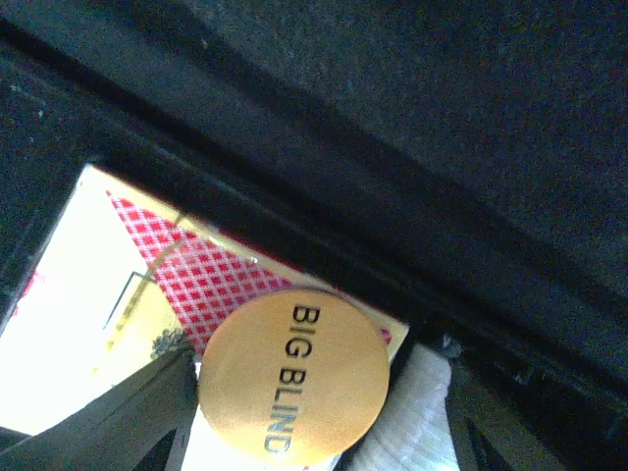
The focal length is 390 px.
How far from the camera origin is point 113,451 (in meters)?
0.069

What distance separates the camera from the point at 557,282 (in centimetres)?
10.7

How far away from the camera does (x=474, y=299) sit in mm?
108

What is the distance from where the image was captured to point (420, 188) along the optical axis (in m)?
0.094

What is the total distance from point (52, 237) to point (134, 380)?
0.037 meters

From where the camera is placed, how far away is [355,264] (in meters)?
0.100

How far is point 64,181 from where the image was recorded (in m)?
0.091

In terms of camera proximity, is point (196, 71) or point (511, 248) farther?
point (511, 248)

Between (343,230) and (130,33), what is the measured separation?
0.063 meters

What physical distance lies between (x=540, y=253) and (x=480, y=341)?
31mm

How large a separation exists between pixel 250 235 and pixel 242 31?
0.046 m

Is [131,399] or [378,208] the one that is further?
[378,208]

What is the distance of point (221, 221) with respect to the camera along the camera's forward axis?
0.310ft

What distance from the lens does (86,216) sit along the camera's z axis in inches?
3.35

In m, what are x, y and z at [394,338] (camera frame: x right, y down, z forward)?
(0.023, 0.029, 0.108)

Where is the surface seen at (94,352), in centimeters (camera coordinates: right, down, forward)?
(-5.2, 2.8, 9.0)
